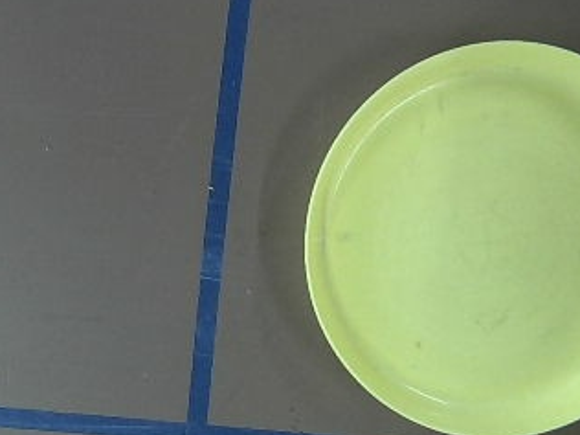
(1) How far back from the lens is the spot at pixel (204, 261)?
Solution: ~0.403m
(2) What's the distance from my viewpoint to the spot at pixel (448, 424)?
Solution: ~0.409m
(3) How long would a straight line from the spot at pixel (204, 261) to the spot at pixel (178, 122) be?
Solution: ~0.067m
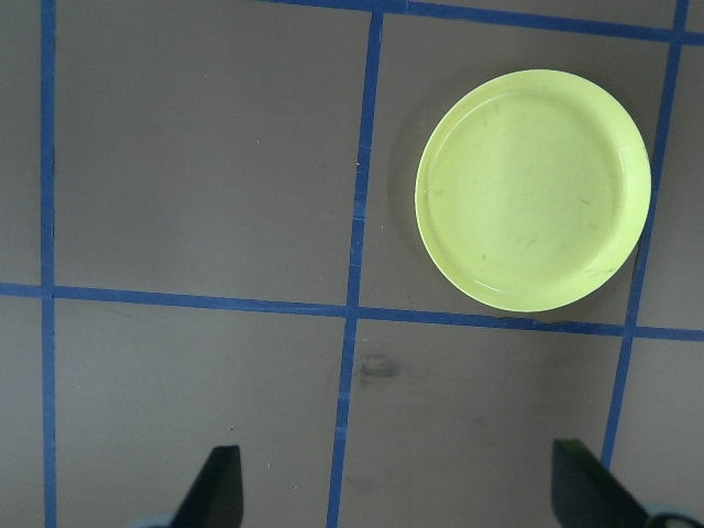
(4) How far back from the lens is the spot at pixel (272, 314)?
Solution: ~0.414m
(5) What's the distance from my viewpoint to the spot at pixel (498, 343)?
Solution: ~0.427m
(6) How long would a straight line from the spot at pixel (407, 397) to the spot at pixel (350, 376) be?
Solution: ~0.052m
